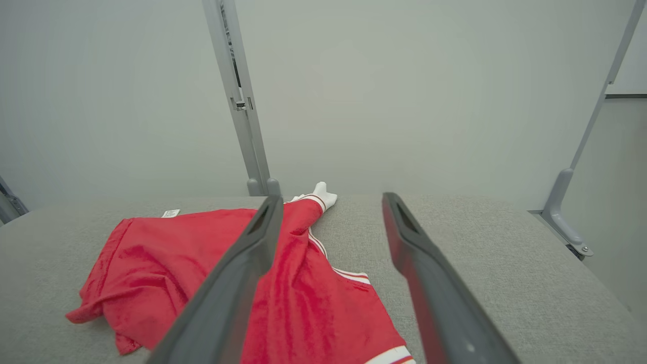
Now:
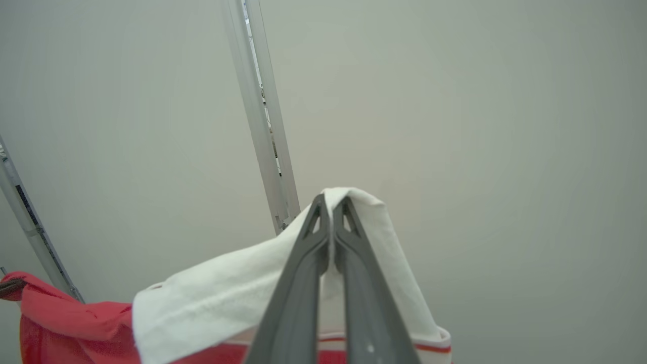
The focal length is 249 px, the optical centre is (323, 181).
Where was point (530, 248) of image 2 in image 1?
[423, 107]
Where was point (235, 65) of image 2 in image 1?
out of view
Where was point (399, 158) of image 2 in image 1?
[336, 39]
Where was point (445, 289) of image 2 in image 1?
[369, 144]
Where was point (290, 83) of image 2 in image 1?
out of view
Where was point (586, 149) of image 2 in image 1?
[458, 30]
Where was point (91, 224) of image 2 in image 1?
[48, 125]
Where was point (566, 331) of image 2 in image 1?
[444, 167]
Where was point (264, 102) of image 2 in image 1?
out of view
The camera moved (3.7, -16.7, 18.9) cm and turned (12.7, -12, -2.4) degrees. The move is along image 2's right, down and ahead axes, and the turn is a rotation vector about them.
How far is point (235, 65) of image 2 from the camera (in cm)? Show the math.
In image 1: out of view, so can't triangulate
Estimated depth: about 51.0 cm
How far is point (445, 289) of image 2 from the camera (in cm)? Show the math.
In image 1: (369, 144)
Lens distortion: small
With the camera's turn undone = (369, 144) rotated by (-12.7, 12, 2.4) degrees = (426, 202)
Shift in y = 202 - 289 = -87 px
Pixels from centre = 202 - 181 = 21 px
Depth = (focal length * move down - pixels from centre * move ahead) / shift = (249 * (-16.7) - 21 * 18.9) / (-87) = (-4158.3 - 396.9) / (-87) = -4555.2 / (-87) = 52.4 cm
